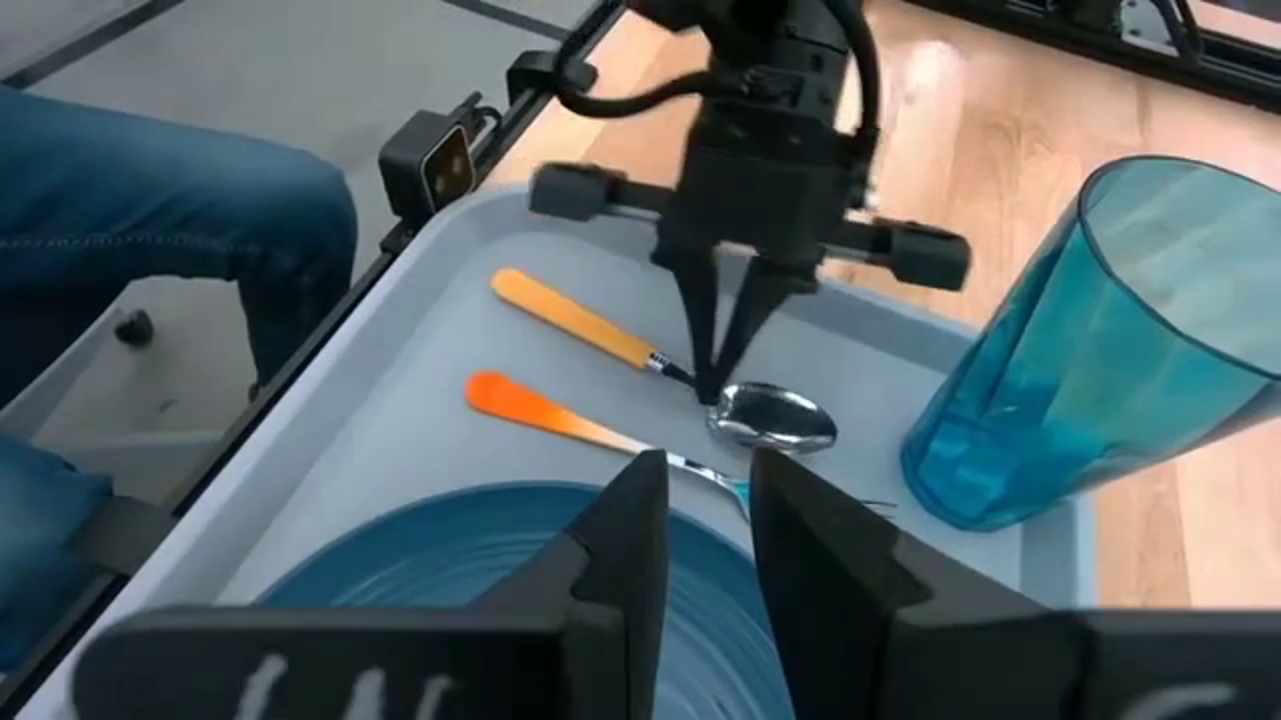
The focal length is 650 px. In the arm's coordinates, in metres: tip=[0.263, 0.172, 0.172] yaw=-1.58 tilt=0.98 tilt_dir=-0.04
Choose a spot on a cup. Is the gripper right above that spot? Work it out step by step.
Cup: at (1117, 369)
Spot straight below the gripper: (645, 672)
Error right in the image ≈ 0.129 m
Error up in the image ≈ 0.060 m
Image right, in the arm's axes = (cos(yaw), sin(yaw)) = (cos(-1.58), sin(-1.58)) = (-0.009, -1.000)
Image up, in the arm's axes = (-sin(yaw), cos(yaw)) = (1.000, -0.009)
Move = error right × image right + error up × image up = 0.129 × (-0.009, -1.000) + 0.060 × (1.000, -0.009) = (0.059, -0.130) m
Goal = tip + move = (0.263, 0.172) + (0.059, -0.130) = (0.322, 0.042) m
Length of the move = √(0.059² + (-0.130)²) = 0.143 m
Lined up (within 0.02 m)? 0.143 ≥ 0.02, so no
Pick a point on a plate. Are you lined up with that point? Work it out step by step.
Plate: at (425, 559)
Spot straight below the gripper: (645, 672)
Error right in the image ≈ -0.088 m
Error up in the image ≈ 0.036 m
Image right, in the arm's axes = (cos(yaw), sin(yaw)) = (cos(-1.58), sin(-1.58)) = (-0.009, -1.000)
Image up, in the arm's axes = (-sin(yaw), cos(yaw)) = (1.000, -0.009)
Move = error right × image right + error up × image up = -0.088 × (-0.009, -1.000) + 0.036 × (1.000, -0.009) = (0.037, 0.088) m
Goal = tip + move = (0.263, 0.172) + (0.037, 0.088) = (0.300, 0.260) m
Length of the move = √(0.037² + 0.088²) = 0.095 m
Lined up (within 0.02 m)? 0.095 ≥ 0.02, so no
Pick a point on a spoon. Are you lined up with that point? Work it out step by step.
Spoon: at (763, 417)
Spot straight below the gripper: (645, 672)
Error right in the image ≈ 0.056 m
Error up in the image ≈ 0.114 m
Image right, in the arm's axes = (cos(yaw), sin(yaw)) = (cos(-1.58), sin(-1.58)) = (-0.009, -1.000)
Image up, in the arm's axes = (-sin(yaw), cos(yaw)) = (1.000, -0.009)
Move = error right × image right + error up × image up = 0.056 × (-0.009, -1.000) + 0.114 × (1.000, -0.009) = (0.113, -0.057) m
Goal = tip + move = (0.263, 0.172) + (0.113, -0.057) = (0.376, 0.115) m
Length of the move = √(0.113² + (-0.057)²) = 0.127 m
Lined up (within 0.02 m)? 0.127 ≥ 0.02, so no
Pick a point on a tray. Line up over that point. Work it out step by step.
Tray: at (371, 441)
Spot straight below the gripper: (645, 672)
Error right in the image ≈ -0.126 m
Error up in the image ≈ 0.093 m
Image right, in the arm's axes = (cos(yaw), sin(yaw)) = (cos(-1.58), sin(-1.58)) = (-0.009, -1.000)
Image up, in the arm's axes = (-sin(yaw), cos(yaw)) = (1.000, -0.009)
Move = error right × image right + error up × image up = -0.126 × (-0.009, -1.000) + 0.093 × (1.000, -0.009) = (0.094, 0.125) m
Goal = tip + move = (0.263, 0.172) + (0.094, 0.125) = (0.357, 0.297) m
Length of the move = √(0.094² + 0.125²) = 0.156 m
Already lined up (within 0.02 m)? 0.156 ≥ 0.02, so no
